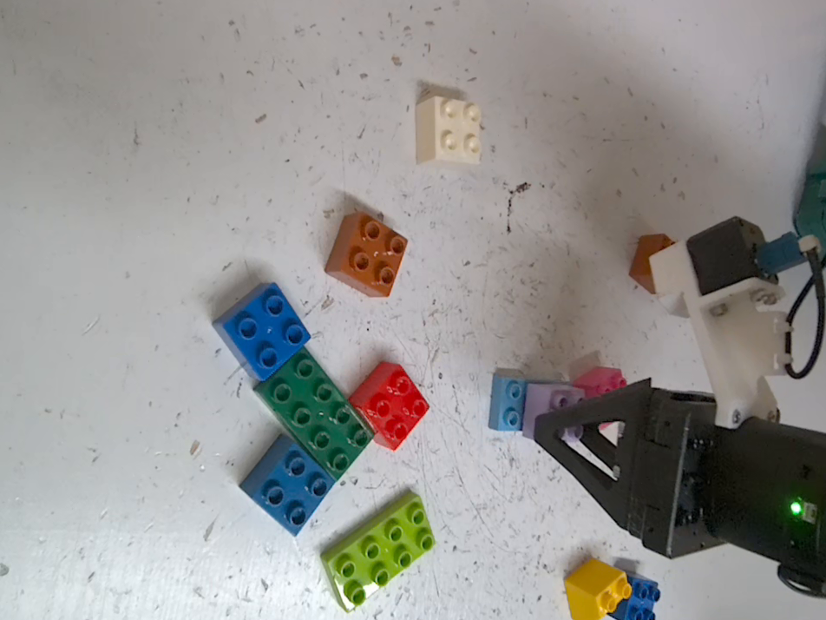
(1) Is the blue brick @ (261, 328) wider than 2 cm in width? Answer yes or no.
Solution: yes
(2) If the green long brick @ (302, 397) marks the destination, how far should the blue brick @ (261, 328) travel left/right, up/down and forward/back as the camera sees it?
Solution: 2 cm right, 3 cm down, 2 cm forward
